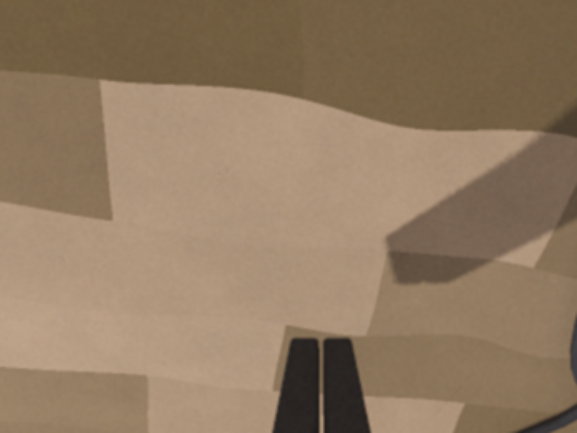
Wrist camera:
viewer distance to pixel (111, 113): 98 millimeters
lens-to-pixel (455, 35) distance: 84 millimeters
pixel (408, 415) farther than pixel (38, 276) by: 37 millimeters
